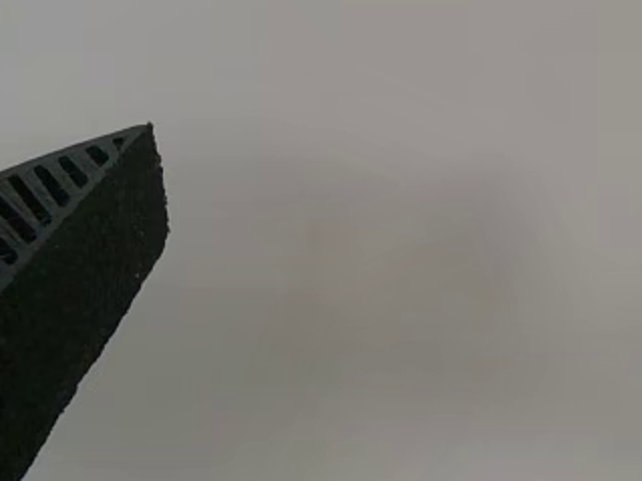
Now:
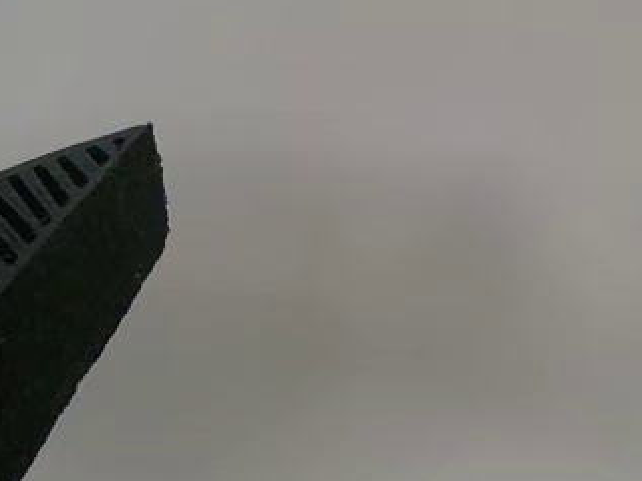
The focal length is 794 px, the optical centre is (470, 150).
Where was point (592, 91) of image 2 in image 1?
[593, 92]
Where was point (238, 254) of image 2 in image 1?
[239, 255]
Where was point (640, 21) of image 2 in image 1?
[641, 21]
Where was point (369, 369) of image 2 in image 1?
[370, 369]
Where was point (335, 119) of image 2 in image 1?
[335, 120]
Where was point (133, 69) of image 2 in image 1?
[134, 69]
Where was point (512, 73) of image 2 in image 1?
[512, 73]
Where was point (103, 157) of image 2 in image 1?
on the gripper
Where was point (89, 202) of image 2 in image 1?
on the gripper
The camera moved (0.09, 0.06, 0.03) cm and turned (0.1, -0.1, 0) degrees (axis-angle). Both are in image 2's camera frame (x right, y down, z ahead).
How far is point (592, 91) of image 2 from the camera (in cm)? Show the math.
Same point in image 1: (593, 92)
Lens distortion: small
With the camera's turn undone = (593, 92) rotated by (-0.1, 0.1, 0) degrees = (594, 93)
Disparity in x = 594 − 592 = 2 px, too small to triangulate
Estimated depth ≈ 35.7 cm
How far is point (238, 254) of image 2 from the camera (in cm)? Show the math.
Same point in image 1: (239, 255)
Lens distortion: small
With the camera's turn undone = (239, 255) rotated by (-0.1, 0.1, 0) degrees = (240, 256)
Disparity in x = 240 − 238 = 2 px, too small to triangulate
Estimated depth ≈ 30.8 cm
